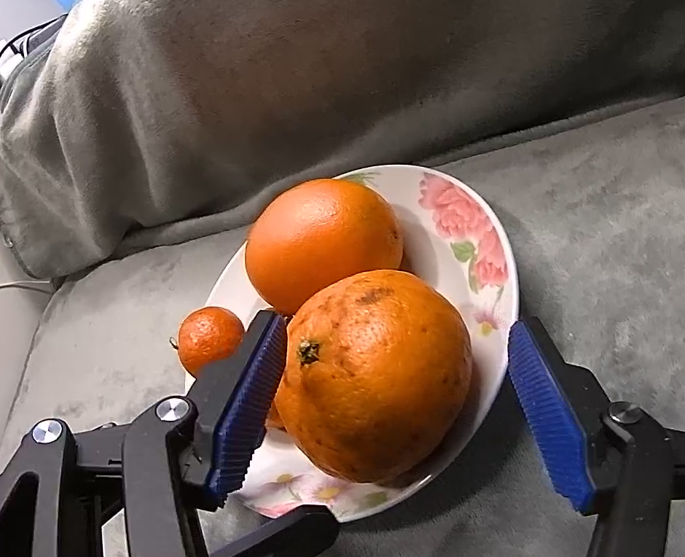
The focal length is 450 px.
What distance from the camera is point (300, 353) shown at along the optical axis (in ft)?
0.454

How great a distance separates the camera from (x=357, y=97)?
0.794 feet

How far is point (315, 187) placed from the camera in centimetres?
19.8

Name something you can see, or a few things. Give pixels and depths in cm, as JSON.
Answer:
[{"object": "smooth orange", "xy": [323, 244], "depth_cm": 18.7}, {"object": "plate", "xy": [482, 258], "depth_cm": 17.6}]

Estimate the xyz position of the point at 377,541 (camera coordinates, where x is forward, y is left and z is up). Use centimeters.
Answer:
(16.1, -1.1, -10.8)

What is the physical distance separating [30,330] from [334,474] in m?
0.568

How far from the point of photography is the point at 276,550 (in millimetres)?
108

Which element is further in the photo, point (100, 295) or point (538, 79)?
point (100, 295)

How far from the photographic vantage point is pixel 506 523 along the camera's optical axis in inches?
5.42

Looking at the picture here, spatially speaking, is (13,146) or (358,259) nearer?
(358,259)

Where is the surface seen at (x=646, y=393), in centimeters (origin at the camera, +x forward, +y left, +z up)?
(13.1, -10.6, -4.6)

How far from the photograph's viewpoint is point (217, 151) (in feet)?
0.962

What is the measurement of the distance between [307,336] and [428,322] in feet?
0.123

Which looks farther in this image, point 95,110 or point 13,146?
point 13,146

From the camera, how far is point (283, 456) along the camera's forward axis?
194 mm

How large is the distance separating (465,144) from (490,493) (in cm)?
19.3

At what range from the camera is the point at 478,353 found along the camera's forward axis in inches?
6.22

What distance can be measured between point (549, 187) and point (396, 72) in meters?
0.102
